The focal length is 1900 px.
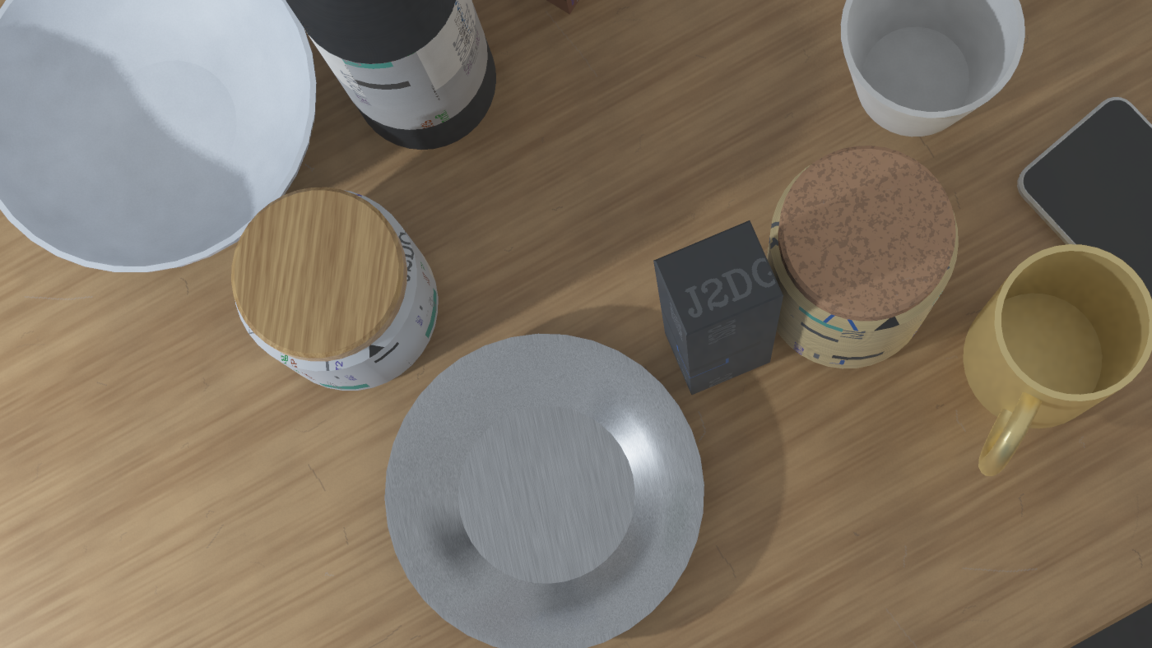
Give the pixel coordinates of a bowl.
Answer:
(149, 124)

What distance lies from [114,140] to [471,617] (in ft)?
1.039

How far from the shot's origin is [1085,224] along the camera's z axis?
957mm

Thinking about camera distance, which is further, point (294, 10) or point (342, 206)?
point (342, 206)

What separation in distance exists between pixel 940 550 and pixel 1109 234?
18.0cm

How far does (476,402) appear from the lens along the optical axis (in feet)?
3.155

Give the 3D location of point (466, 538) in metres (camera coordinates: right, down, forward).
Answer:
(-0.055, 0.108, 0.957)

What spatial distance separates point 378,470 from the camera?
3.183 ft

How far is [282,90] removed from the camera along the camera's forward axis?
0.990m

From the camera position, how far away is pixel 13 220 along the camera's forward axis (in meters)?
0.948

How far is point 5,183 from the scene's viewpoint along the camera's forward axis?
965 millimetres

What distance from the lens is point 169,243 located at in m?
0.978

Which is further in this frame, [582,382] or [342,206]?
[582,382]

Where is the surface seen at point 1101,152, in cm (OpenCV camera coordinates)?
(26.6, -8.7, 96.2)

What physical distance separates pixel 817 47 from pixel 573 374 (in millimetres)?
215

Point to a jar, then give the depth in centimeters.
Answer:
(334, 289), 88.8 centimeters

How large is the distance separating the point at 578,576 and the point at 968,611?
0.194 metres

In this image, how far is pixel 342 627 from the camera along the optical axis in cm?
95.8

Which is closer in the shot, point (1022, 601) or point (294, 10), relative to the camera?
point (294, 10)
